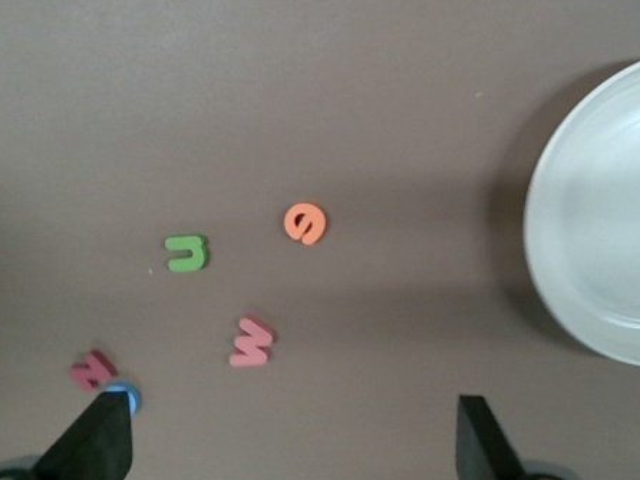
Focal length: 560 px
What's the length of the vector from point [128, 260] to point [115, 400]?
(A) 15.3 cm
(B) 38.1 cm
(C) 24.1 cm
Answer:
C
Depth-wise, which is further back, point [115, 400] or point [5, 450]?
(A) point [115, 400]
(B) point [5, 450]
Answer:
B
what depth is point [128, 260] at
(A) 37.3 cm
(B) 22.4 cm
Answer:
A
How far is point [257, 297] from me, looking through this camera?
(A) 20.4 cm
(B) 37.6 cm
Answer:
B
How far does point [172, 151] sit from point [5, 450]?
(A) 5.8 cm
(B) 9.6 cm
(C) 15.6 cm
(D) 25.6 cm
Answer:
D
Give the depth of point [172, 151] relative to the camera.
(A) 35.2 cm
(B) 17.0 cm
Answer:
A
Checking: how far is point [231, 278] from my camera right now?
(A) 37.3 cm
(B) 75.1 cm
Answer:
A
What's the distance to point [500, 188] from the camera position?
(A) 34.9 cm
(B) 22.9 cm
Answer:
A
